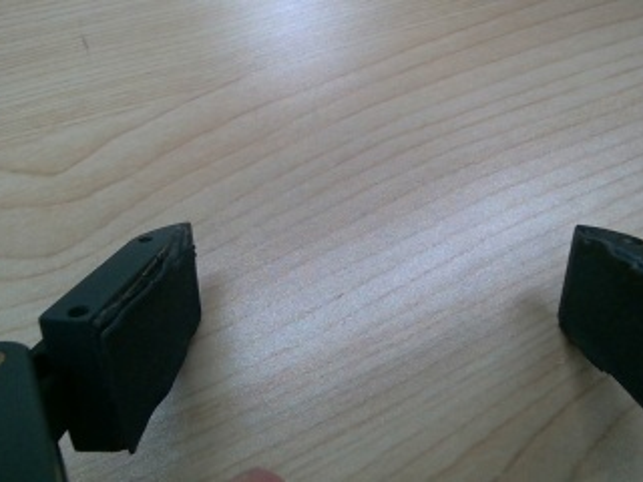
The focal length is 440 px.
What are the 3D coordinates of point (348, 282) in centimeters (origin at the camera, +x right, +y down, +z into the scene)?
(0.7, 1.0, 10.4)

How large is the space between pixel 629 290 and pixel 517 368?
3.4 cm

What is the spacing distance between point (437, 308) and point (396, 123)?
0.055 m

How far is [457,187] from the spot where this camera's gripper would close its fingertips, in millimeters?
28

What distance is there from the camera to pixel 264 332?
0.100m

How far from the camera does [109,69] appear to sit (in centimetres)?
13.8

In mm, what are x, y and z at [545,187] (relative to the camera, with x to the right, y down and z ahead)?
(60, -14, 114)

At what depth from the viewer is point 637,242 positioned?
73 millimetres

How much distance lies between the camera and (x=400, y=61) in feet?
0.444

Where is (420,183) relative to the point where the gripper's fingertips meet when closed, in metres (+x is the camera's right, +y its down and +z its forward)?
(0.013, -0.017, 0.004)

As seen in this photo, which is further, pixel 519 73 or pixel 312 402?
pixel 519 73

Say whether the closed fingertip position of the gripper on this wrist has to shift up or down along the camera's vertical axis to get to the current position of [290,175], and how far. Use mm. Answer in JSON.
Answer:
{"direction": "up", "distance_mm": 20}

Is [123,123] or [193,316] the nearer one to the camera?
[193,316]

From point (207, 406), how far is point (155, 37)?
11.7 centimetres

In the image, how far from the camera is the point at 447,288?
103mm

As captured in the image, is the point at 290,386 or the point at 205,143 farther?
the point at 205,143

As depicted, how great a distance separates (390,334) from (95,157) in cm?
9.3

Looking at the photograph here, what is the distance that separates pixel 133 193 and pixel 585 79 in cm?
13.6

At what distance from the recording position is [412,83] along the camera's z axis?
0.131m

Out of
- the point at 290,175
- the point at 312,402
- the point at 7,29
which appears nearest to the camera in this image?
the point at 312,402

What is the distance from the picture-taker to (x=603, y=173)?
115 millimetres

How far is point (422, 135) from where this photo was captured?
0.122 m

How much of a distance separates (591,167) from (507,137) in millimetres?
24

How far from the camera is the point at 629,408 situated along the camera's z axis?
0.293 ft

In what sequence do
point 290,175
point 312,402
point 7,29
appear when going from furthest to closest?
point 7,29 → point 290,175 → point 312,402

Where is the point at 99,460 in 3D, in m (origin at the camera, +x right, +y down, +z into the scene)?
(-0.043, 0.043, 0.085)

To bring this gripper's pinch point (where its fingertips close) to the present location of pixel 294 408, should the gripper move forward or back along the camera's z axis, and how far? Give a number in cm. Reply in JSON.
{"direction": "back", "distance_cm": 1.9}
